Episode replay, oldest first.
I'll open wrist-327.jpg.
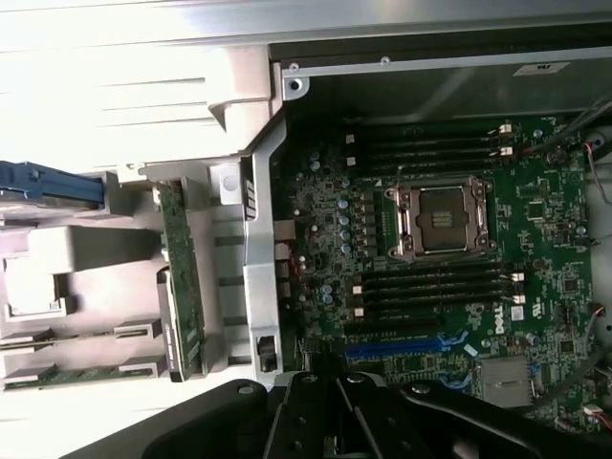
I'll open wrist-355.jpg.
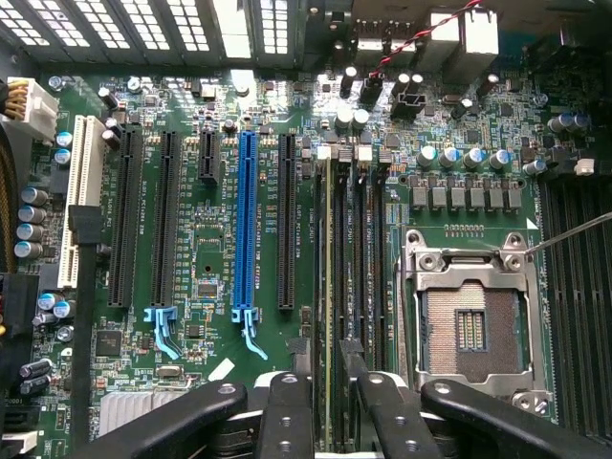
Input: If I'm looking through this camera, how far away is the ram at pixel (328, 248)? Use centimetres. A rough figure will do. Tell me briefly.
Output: 19 cm, roughly.
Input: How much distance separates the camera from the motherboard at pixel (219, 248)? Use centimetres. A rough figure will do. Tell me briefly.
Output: Close to 19 cm.
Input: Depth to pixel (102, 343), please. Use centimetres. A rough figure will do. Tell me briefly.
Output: Maybe 18 cm.
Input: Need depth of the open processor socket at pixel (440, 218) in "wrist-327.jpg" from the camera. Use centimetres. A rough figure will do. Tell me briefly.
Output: About 35 cm from the camera.
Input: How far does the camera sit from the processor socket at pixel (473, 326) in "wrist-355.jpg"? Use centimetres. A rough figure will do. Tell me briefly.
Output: Roughly 19 cm from the viewpoint.
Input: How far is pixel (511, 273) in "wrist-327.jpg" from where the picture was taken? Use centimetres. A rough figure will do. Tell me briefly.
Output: It's roughly 34 cm from the lens.
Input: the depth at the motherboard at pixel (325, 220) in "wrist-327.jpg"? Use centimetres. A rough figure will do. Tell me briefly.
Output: Close to 35 cm.
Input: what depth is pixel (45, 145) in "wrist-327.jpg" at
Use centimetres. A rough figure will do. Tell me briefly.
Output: Looks like 37 cm.
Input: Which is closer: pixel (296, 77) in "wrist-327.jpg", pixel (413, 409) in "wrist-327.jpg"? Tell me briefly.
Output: That would be pixel (413, 409) in "wrist-327.jpg".
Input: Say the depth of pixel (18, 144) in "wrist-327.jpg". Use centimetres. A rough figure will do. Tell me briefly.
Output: Roughly 37 cm from the viewpoint.
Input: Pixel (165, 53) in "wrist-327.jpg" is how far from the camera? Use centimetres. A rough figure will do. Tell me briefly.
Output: I'd estimate 37 cm.
